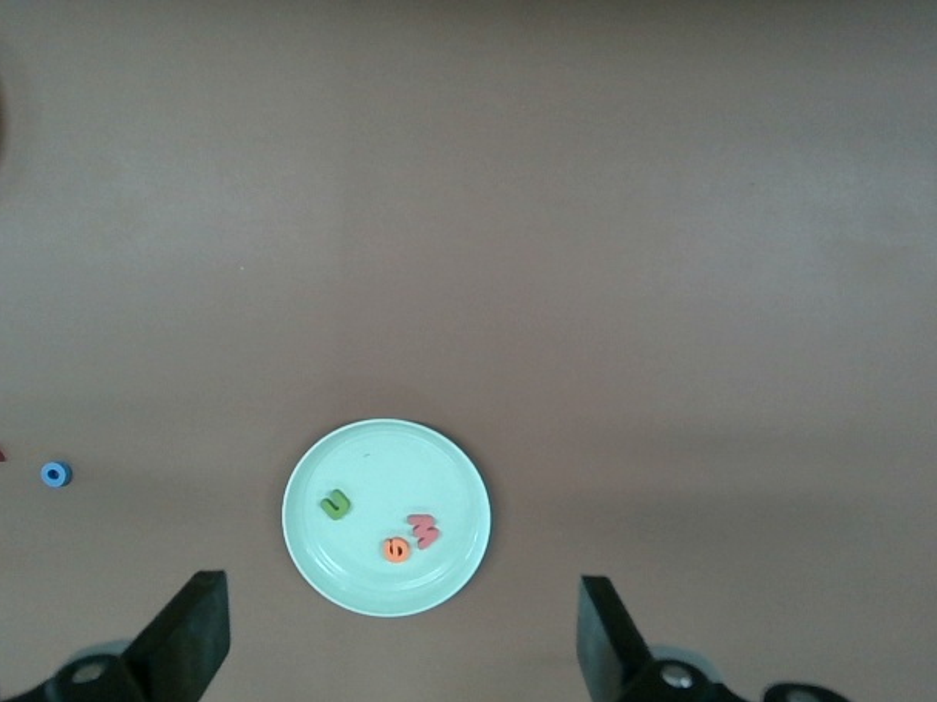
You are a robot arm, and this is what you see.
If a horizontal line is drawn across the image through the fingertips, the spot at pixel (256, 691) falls below it.
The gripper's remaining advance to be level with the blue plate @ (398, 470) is 41 centimeters.
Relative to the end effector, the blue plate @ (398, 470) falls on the left.
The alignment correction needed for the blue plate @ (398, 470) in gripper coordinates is 3 centimeters left and 8 centimeters down.
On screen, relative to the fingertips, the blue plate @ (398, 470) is higher.
